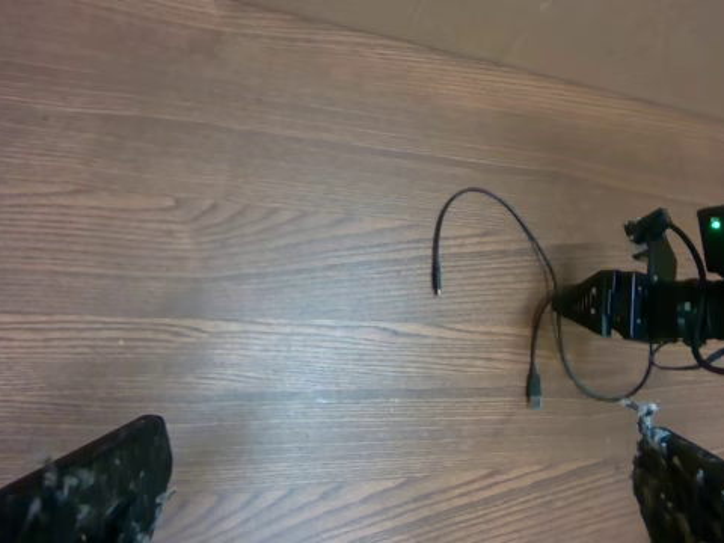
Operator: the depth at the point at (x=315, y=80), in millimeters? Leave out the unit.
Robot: 600
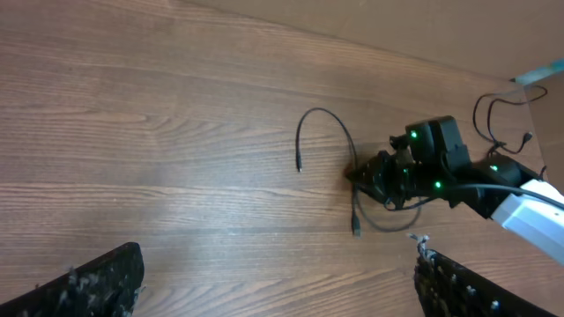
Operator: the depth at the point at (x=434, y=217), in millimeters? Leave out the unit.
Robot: 679
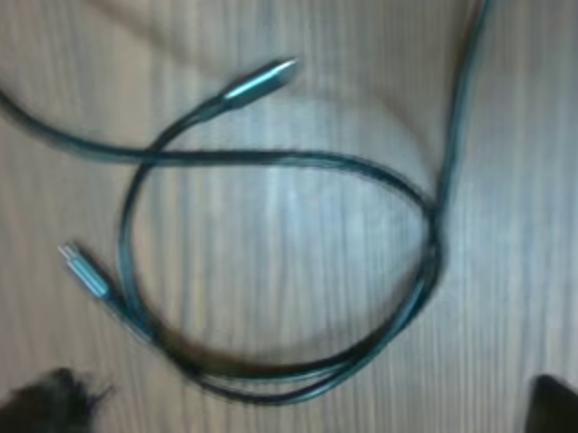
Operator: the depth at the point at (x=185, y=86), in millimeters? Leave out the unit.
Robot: 239
